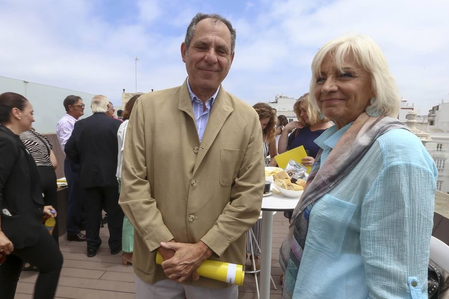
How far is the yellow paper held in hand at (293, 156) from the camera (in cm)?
201.2
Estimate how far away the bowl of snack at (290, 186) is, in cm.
170.9
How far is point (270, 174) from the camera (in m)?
2.11
